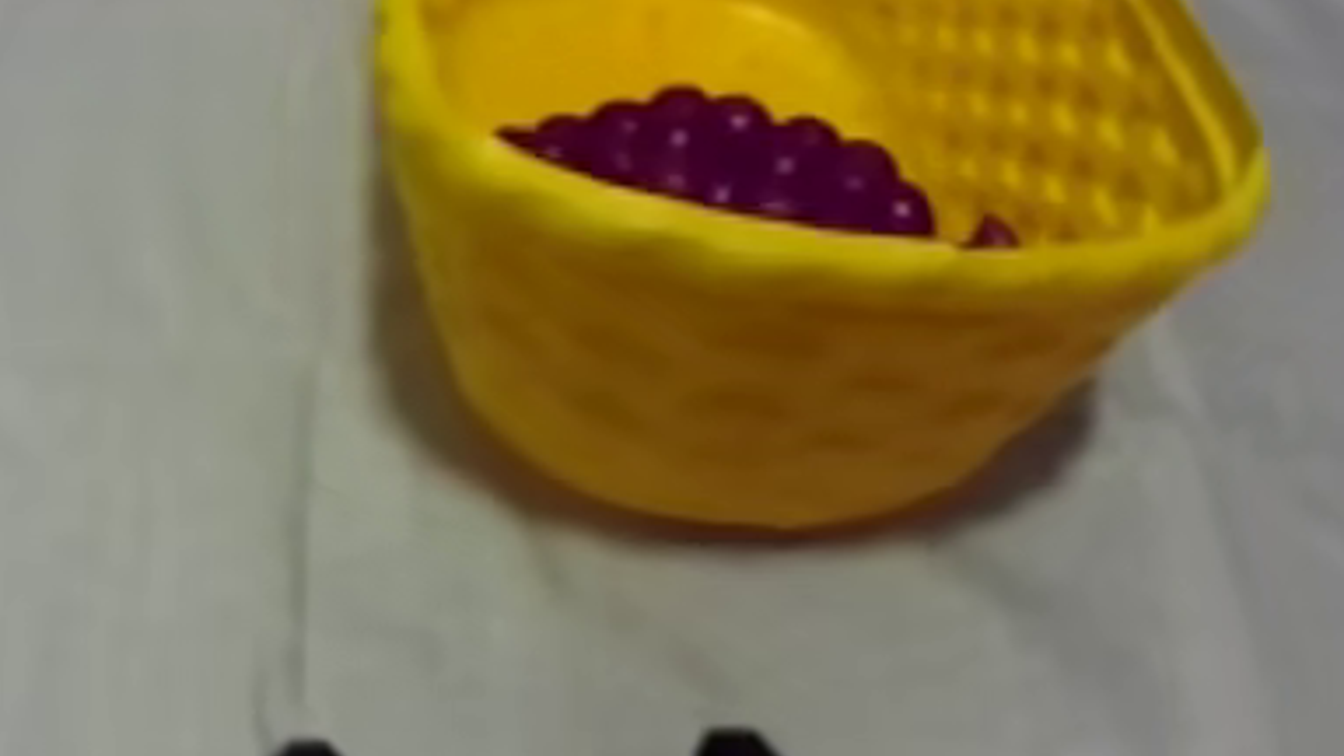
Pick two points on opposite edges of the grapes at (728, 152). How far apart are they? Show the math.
True size ≈ 8.3 cm
Endpoints: (581, 116), (928, 202)
Apparent size = √((928 - 581)² + (202 - 116)²) = 357 px
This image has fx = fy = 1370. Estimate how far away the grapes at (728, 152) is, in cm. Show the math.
Distance = focal length · true size / apparent size = 1370 · 8.3 / 357 = 31.9 cm
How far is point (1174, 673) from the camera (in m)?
0.30
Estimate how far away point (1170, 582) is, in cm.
31.3
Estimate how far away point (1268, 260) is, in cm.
38.5
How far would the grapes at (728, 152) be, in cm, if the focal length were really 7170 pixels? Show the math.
Distance = focal length · true size / apparent size = 7170 · 8.3 / 357 = 166.7 cm
